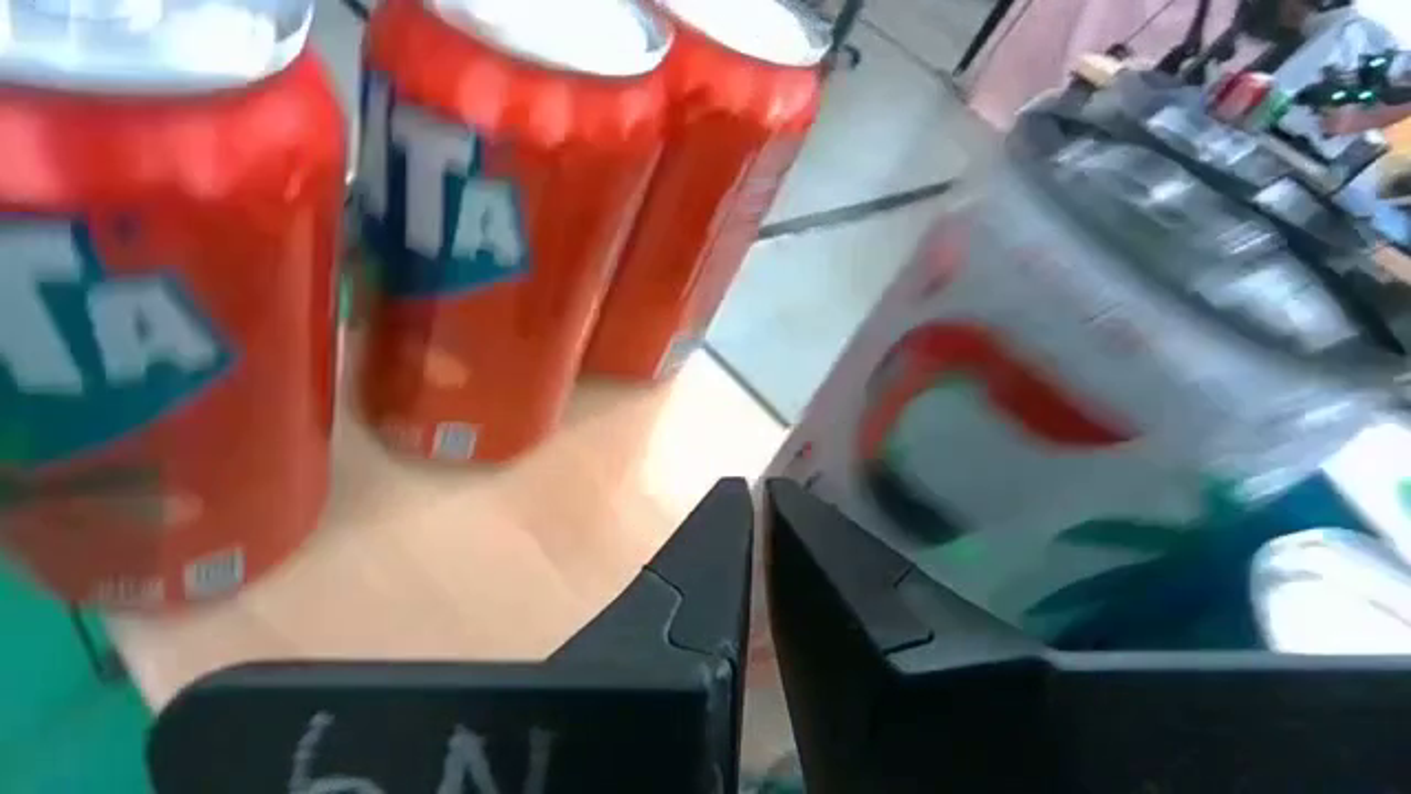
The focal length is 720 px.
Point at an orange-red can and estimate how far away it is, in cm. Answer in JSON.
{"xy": [512, 87], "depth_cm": 13.0}
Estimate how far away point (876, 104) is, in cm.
370.2
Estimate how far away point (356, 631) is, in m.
0.17
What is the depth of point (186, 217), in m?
0.09
